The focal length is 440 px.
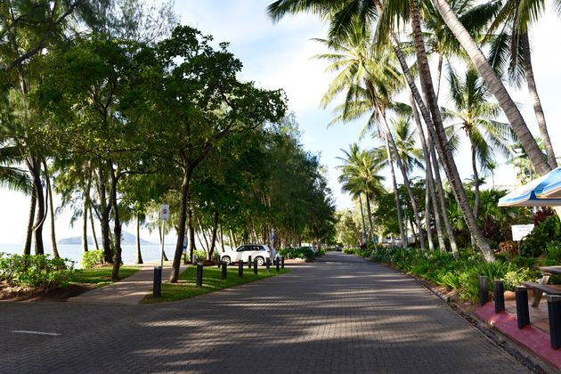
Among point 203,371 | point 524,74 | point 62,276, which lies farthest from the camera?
point 524,74

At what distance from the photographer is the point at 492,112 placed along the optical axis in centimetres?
2708

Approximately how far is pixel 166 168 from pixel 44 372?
12.9 meters

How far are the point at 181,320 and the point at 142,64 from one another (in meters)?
8.81

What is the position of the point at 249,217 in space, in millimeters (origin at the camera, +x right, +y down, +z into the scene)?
(-2522, 2522, 36094)

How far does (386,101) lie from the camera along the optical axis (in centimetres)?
3030

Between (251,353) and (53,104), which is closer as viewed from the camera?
(251,353)

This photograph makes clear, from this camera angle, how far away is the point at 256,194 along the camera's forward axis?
119 ft

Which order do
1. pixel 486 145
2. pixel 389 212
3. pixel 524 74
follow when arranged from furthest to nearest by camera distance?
1. pixel 389 212
2. pixel 486 145
3. pixel 524 74

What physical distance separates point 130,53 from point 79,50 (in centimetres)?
231

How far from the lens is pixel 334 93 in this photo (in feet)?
94.5

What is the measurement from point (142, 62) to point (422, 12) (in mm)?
12318

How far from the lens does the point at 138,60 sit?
47.8ft

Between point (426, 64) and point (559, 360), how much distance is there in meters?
10.7

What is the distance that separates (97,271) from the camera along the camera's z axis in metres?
19.4

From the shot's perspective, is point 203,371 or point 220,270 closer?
point 203,371

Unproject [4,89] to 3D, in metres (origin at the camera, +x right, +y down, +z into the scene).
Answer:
(-8.98, -3.17, 14.28)

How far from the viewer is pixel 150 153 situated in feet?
51.8

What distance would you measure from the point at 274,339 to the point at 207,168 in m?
12.9

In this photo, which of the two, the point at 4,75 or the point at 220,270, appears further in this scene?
the point at 220,270

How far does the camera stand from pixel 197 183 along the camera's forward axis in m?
23.7

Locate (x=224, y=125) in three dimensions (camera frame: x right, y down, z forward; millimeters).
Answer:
(-2002, -2227, 15820)

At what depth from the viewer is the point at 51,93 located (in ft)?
43.0
